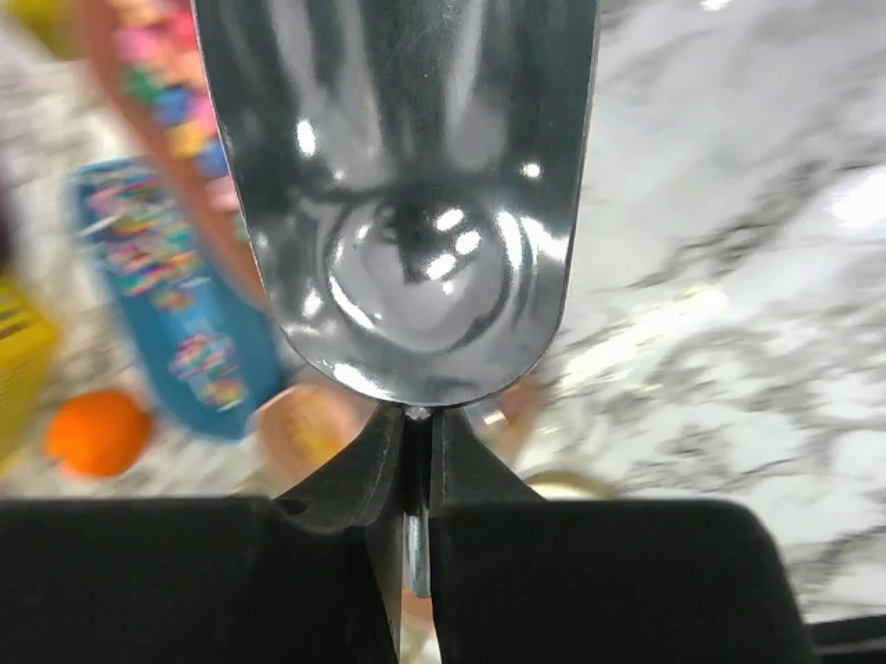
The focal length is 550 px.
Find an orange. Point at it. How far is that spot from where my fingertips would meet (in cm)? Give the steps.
Where the fingertips would meet: at (424, 406), depth ≈ 14.9 cm
Orange: at (100, 432), depth ≈ 43.8 cm
Ahead = object depth - fingertip depth = 43.8 - 14.9 = 28.9 cm
Right of the fingertips ≈ -27.6 cm
Down from the fingertips ≈ 6.0 cm
Distance = √(ahead² + right² + down²) = √(28.9² + (-27.6)² + 6.0²) = 40.4 cm
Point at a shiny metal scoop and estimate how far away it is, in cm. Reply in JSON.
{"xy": [445, 317], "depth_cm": 10.6}
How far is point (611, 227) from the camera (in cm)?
23.9
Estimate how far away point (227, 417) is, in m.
0.387
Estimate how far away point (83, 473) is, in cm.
43.9
